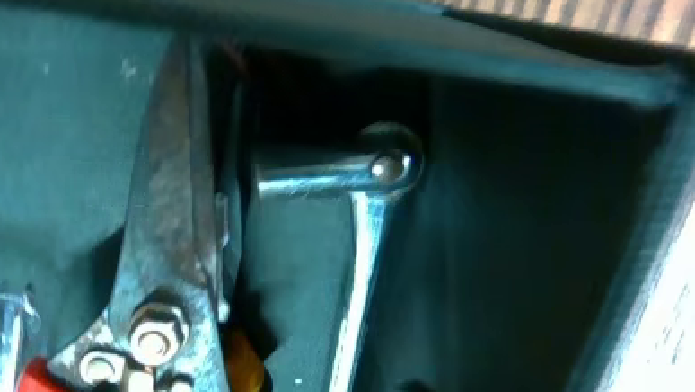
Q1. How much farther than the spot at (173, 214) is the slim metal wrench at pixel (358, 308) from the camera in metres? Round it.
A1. 0.03 meters.

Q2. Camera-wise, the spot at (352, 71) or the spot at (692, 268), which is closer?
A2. The spot at (352, 71).

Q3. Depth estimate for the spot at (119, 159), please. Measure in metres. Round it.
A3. 0.13 meters.

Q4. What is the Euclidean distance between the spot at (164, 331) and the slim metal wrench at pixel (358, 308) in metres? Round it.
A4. 0.05 meters.

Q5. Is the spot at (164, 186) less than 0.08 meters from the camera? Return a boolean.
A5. False

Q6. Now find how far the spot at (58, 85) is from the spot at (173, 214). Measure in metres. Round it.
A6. 0.04 meters.

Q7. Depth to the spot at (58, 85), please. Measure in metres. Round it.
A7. 0.12 meters.

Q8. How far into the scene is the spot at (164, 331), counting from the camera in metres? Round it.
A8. 0.11 meters.

